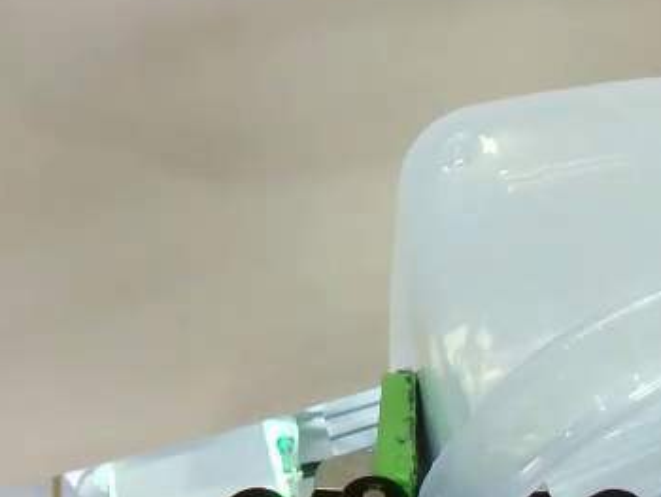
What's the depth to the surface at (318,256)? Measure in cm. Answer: 34.2 centimeters
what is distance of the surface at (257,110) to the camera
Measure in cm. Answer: 29.4 centimeters
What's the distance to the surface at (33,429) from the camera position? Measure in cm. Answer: 36.0 centimeters
